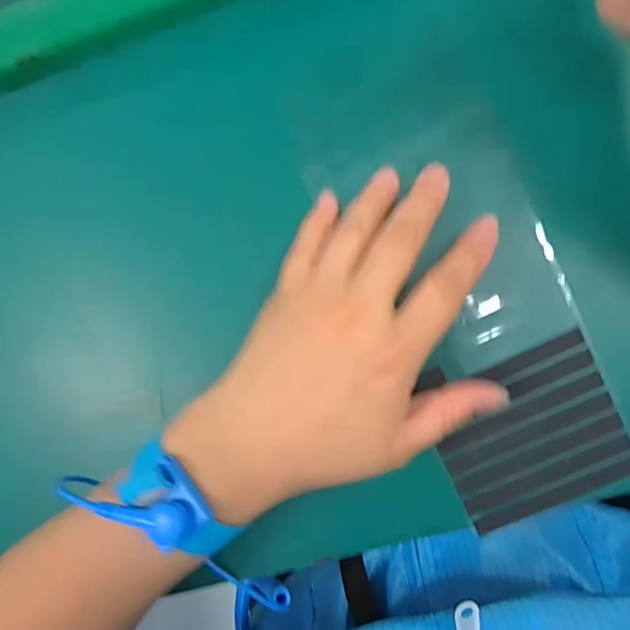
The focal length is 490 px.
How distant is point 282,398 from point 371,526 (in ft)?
0.371

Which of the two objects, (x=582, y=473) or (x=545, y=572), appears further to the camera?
(x=545, y=572)

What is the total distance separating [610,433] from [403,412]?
0.398 ft

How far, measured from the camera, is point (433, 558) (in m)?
0.302

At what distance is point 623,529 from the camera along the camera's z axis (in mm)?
310

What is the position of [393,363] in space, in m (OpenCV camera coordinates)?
(0.033, 0.022, 0.205)

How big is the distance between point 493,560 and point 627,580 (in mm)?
81

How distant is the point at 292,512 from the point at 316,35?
0.256 m

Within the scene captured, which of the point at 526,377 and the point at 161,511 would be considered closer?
the point at 161,511

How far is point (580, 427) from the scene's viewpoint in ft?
0.816

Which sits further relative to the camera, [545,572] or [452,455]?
[545,572]

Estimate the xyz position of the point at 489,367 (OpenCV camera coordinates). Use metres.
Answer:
(0.092, 0.030, 0.256)

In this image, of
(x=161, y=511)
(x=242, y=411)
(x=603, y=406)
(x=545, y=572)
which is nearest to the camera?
(x=161, y=511)

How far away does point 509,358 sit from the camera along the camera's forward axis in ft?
0.838

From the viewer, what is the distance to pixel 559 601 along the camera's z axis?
0.681 feet

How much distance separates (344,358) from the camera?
0.203 meters

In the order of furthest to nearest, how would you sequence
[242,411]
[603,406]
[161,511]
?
1. [603,406]
2. [242,411]
3. [161,511]

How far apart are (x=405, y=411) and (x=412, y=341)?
0.031 metres

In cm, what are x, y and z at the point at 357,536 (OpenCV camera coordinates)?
(2.4, 12.7, 26.2)

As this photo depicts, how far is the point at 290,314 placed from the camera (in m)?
0.216

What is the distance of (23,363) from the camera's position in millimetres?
811

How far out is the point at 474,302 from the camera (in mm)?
263

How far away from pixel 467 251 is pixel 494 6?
12.0 centimetres
